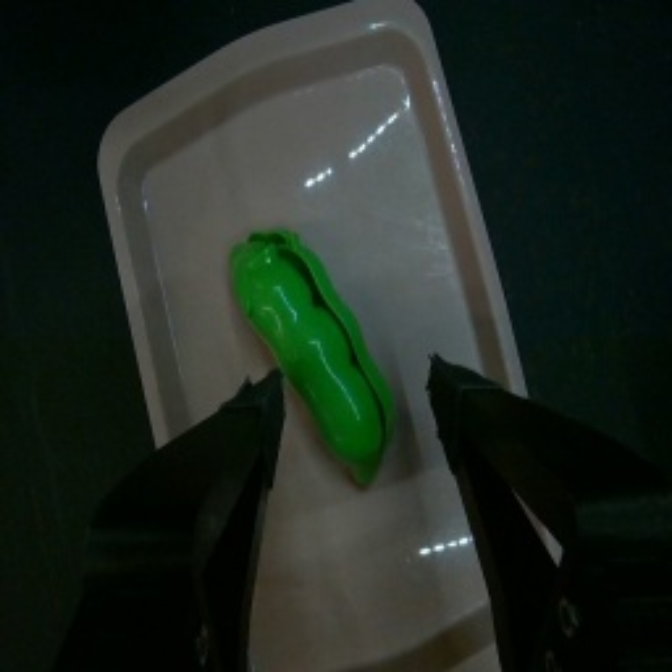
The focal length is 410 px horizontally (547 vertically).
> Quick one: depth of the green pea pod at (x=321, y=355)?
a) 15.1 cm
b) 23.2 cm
a
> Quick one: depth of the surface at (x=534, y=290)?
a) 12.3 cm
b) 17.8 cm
b
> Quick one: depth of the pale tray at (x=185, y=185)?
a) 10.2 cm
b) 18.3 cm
b
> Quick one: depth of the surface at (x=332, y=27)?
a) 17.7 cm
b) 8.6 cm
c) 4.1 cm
a
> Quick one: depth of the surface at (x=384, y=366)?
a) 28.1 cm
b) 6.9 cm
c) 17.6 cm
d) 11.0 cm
c
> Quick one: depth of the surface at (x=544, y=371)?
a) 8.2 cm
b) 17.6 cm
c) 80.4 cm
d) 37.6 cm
b
